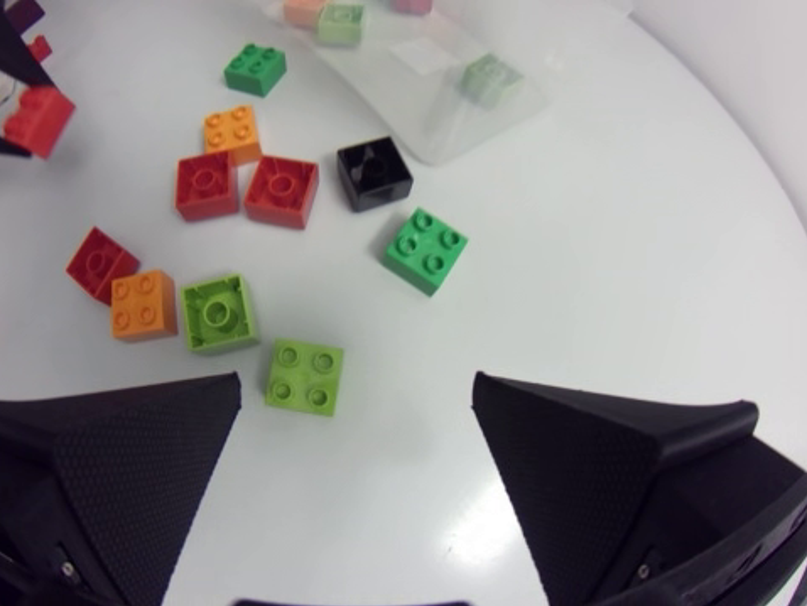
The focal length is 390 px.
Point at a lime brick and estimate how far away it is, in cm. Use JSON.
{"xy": [304, 375], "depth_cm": 16.6}
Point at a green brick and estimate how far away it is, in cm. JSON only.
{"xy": [426, 247], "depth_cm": 18.8}
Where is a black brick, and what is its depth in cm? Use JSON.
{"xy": [373, 169], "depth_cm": 20.1}
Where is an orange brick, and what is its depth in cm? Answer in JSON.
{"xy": [144, 304], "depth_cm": 17.2}
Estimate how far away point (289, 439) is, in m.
0.175
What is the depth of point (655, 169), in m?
0.242
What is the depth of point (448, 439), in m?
0.178
